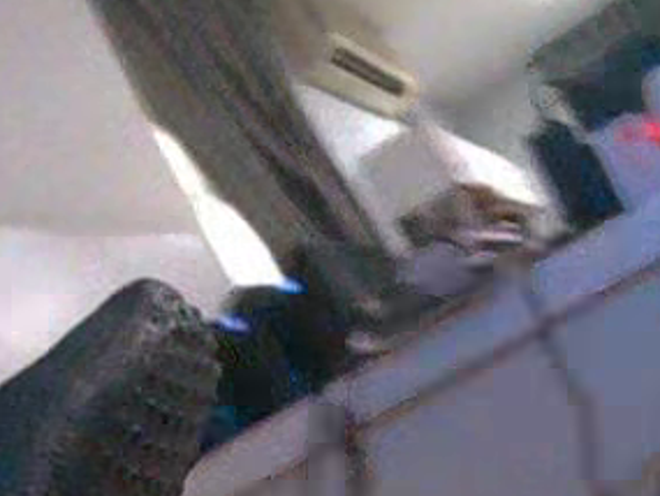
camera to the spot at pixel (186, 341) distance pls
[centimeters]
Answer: 9.9 centimeters, roughly.
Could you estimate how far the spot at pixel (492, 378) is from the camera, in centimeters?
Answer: It's 58.4 centimeters away.
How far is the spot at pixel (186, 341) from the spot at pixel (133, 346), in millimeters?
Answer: That's roughly 13 millimeters.
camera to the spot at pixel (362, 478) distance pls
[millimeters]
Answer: Its depth is about 620 millimeters.
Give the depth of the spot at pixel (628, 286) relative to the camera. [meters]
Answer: 0.548 meters, roughly.
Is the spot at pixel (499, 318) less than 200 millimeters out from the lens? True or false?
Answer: false
